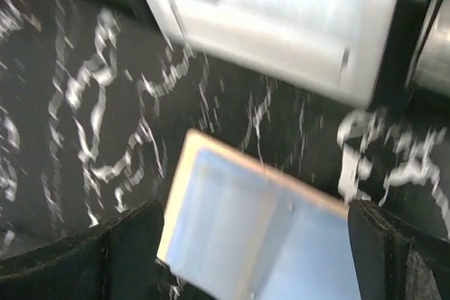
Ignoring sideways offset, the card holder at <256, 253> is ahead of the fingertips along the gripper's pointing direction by 2 centimeters.
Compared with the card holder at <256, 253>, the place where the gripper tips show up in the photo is higher.
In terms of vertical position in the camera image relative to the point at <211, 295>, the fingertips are further up.
